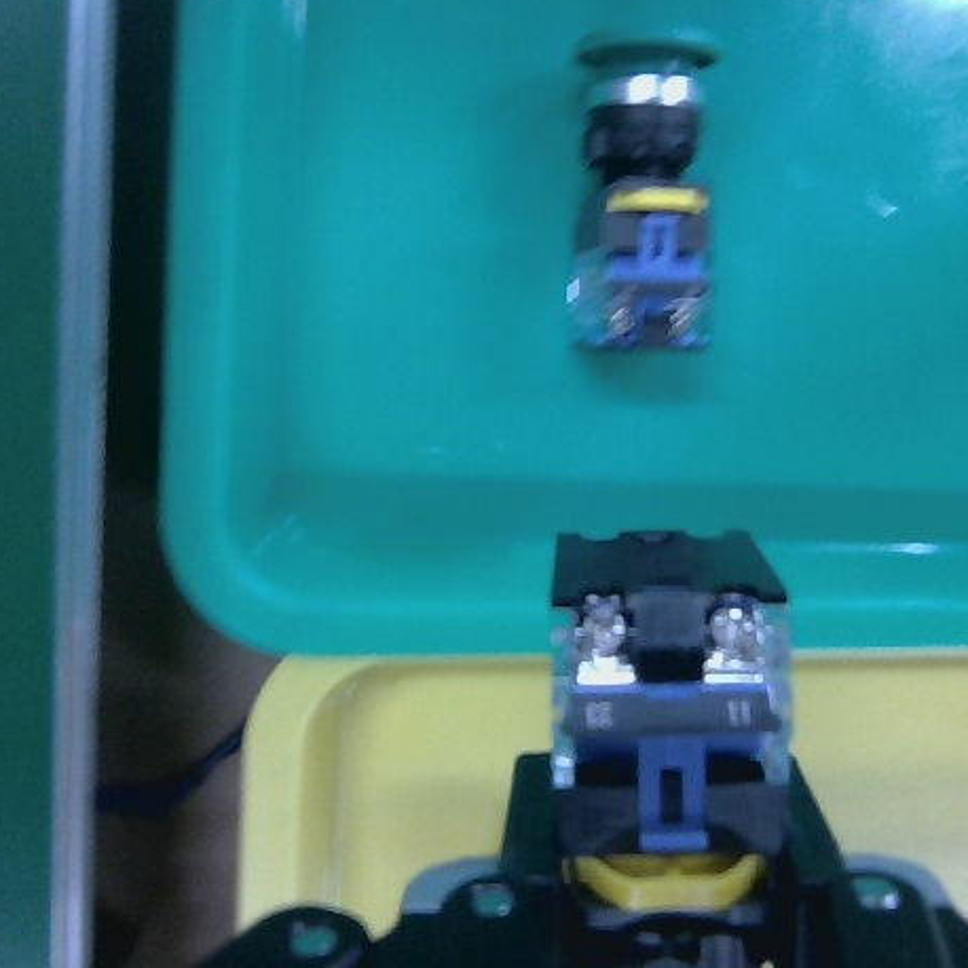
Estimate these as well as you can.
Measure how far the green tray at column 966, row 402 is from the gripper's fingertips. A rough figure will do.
19 centimeters.
